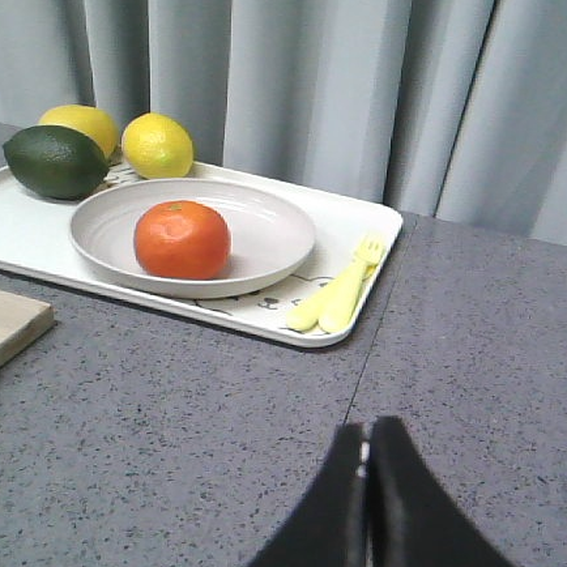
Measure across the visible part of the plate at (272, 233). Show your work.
True span ≈ 19.4 cm
Opposite edges: (71, 238), (314, 238)
Span in pixels = 314 − 71 = 243 px
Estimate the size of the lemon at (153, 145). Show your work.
True span ≈ 6.7 cm
Opposite edges: (122, 145), (192, 145)
Span in pixels = 192 − 122 = 70 px
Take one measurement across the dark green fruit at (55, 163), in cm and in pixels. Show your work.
True span ≈ 6.4 cm
Opposite edges: (55, 126), (55, 197)
Span in pixels = 197 − 126 = 71 px
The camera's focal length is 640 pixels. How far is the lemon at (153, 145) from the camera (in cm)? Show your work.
Depth = focal length × true span ÷ span in pixels = 640 × 6.7 ÷ 70 = 61.3 cm
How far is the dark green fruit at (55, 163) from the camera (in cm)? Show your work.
Depth = focal length × true span ÷ span in pixels = 640 × 6.4 ÷ 71 = 57.7 cm
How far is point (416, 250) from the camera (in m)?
0.63
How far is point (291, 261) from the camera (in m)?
0.56
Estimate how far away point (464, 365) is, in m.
0.47
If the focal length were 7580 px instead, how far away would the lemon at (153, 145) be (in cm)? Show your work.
Depth = focal length × true span ÷ span in pixels = 7580 × 6.7 ÷ 70 = 725.5 cm
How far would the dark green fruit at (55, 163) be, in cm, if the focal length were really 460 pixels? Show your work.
Depth = focal length × true span ÷ span in pixels = 460 × 6.4 ÷ 71 = 41.5 cm
